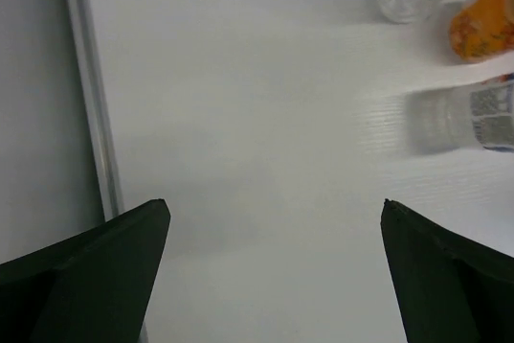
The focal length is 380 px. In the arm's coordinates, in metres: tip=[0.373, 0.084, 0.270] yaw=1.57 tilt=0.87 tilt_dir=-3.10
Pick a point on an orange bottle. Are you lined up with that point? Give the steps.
Orange bottle: pixel (508, 13)
Going straight down, the gripper lands at: (294, 179)
Gap right in the picture ≈ 0.178 m
Gap up in the picture ≈ 0.134 m
Picture right, in the arm's axes = (cos(yaw), sin(yaw)) = (cos(1.57), sin(1.57)) = (0.001, 1.000)
Picture up, in the arm's axes = (-sin(yaw), cos(yaw)) = (-1.000, 0.001)
Move = gap right × picture right + gap up × picture up = 0.178 × (0.001, 1.000) + 0.134 × (-1.000, 0.001) = (-0.134, 0.178) m
Goal = tip + move = (0.373, 0.084) + (-0.134, 0.178) = (0.239, 0.262) m
Length of the move = √((-0.134)² + 0.178²) = 0.223 m
Lined up (within 0.02 m)? 0.223 ≥ 0.02, so no
